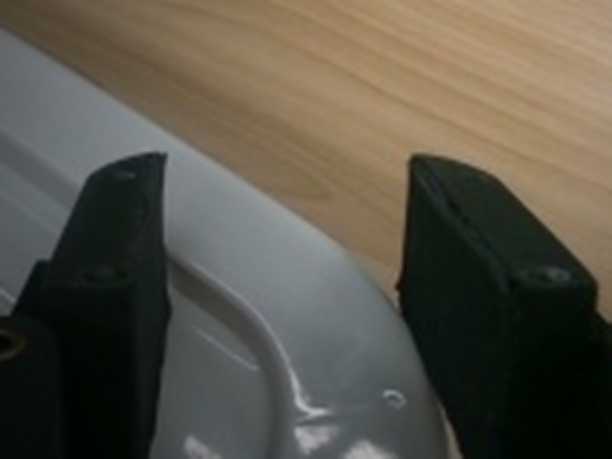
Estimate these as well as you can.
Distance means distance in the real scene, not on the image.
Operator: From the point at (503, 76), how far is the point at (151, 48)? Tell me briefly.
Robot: Close to 13 centimeters.
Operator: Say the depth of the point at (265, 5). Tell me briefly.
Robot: Roughly 30 centimeters from the viewpoint.
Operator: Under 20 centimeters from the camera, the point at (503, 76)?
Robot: No.
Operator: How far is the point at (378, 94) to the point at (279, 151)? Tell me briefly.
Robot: 4 centimeters
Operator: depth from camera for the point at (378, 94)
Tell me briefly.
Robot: Estimated at 28 centimeters.
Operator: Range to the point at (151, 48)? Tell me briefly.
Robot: 29 centimeters.
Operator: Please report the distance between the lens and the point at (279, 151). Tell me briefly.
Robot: Depth: 27 centimeters.
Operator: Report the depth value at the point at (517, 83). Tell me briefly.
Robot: 29 centimeters, roughly.
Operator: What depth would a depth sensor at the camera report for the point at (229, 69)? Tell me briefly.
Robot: About 29 centimeters.
